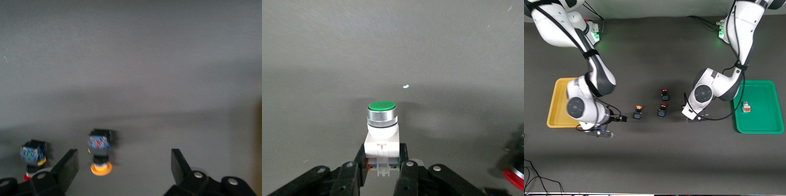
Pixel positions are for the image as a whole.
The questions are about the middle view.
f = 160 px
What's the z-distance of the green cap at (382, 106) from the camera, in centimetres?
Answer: 14.9 cm
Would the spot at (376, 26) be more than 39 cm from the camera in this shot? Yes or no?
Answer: no
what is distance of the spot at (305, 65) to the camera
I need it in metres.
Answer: 0.193 m
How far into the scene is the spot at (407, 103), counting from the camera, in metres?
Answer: 0.198 m
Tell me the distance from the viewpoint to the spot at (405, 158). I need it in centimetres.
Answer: 13.1 cm
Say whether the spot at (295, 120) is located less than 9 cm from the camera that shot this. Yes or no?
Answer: no
